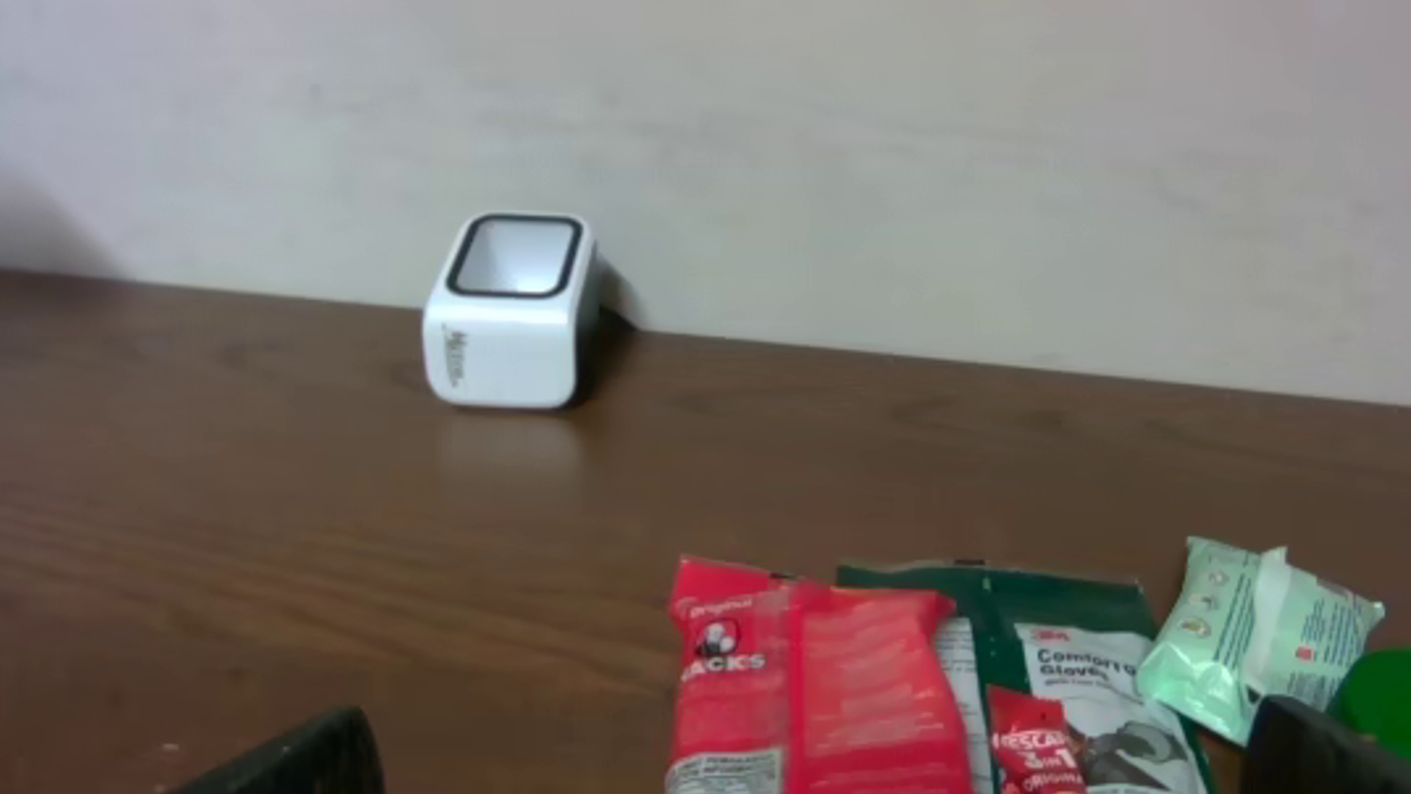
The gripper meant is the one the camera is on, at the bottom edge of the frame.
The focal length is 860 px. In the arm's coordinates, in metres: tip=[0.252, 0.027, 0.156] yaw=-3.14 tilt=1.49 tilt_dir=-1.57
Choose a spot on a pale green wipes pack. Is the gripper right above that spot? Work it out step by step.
Pale green wipes pack: at (1267, 629)
Where the gripper would land: below the picture
Error right in the picture: about 0.188 m
Error up in the picture: about 0.199 m
Picture right, in the arm's axes = (cos(yaw), sin(yaw)) = (cos(-3.14), sin(-3.14)) = (-1.000, -0.002)
Picture up, in the arm's axes = (-sin(yaw), cos(yaw)) = (0.002, -1.000)
Move = error right * picture right + error up * picture up = 0.188 * (-1.000, -0.002) + 0.199 * (0.002, -1.000) = (-0.188, -0.199) m
Goal = tip + move = (0.252, 0.027) + (-0.188, -0.199) = (0.064, -0.172) m
Length of the move = sqrt((-0.188)^2 + (-0.199)^2) = 0.274 m
Lined up (within 0.02 m)? 0.274 >= 0.02, so no
